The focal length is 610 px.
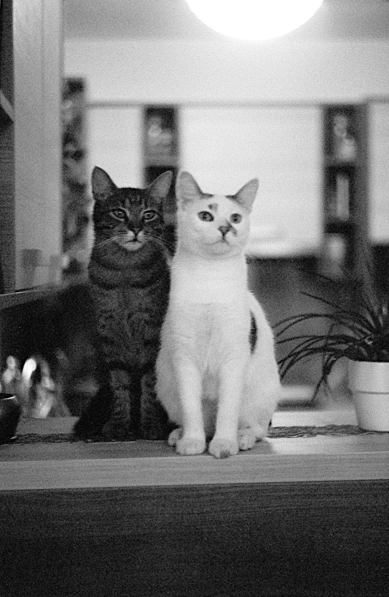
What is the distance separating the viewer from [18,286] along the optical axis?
3.72 ft

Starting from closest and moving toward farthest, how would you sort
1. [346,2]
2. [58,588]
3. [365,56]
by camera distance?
1. [58,588]
2. [346,2]
3. [365,56]

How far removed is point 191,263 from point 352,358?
34 cm

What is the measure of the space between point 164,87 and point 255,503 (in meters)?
3.36

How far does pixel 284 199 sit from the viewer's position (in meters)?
3.70

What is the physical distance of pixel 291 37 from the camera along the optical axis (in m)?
3.89

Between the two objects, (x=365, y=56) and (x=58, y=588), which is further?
(x=365, y=56)

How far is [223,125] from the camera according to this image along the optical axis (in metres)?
3.69

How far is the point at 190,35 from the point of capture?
3830mm

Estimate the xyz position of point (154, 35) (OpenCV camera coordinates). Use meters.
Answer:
(-0.25, -1.65, 3.85)

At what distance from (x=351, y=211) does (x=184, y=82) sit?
1338 millimetres

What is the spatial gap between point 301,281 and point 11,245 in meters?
2.97

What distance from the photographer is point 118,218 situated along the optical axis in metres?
1.06

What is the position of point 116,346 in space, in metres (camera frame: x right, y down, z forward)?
(-0.13, 0.08, 1.04)

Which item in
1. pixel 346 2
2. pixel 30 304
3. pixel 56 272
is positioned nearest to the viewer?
pixel 56 272

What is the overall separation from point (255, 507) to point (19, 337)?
1.03m

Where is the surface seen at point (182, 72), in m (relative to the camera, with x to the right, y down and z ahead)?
(-0.08, -1.44, 3.90)

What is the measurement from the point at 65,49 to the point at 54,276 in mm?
2723

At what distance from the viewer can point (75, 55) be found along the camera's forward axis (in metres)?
3.88

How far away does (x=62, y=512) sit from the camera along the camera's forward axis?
97cm

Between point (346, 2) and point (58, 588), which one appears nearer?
point (58, 588)

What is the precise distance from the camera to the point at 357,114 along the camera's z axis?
12.4ft

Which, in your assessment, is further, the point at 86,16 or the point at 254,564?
the point at 86,16
